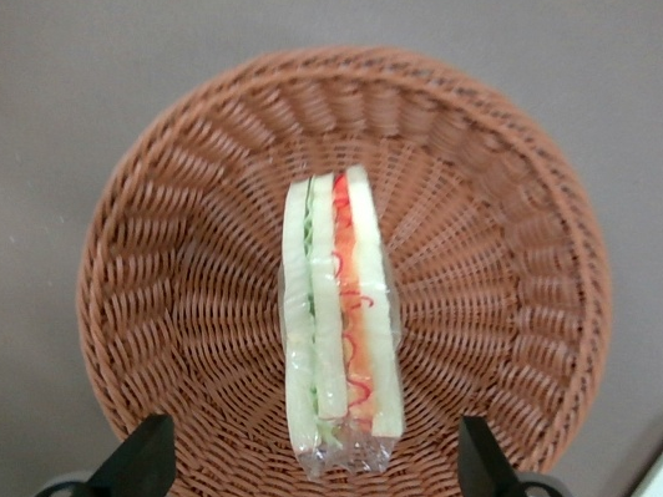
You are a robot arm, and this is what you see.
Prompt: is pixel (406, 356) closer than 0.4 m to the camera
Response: Yes.

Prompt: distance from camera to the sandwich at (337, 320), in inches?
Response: 8.3 in or so.

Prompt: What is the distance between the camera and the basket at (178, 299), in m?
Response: I'd estimate 0.311 m.

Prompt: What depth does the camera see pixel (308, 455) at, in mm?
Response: Close to 192 mm.

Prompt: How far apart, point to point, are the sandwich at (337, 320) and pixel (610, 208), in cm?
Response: They're about 20.6 cm apart.

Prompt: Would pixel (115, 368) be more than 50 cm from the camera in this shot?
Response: No.

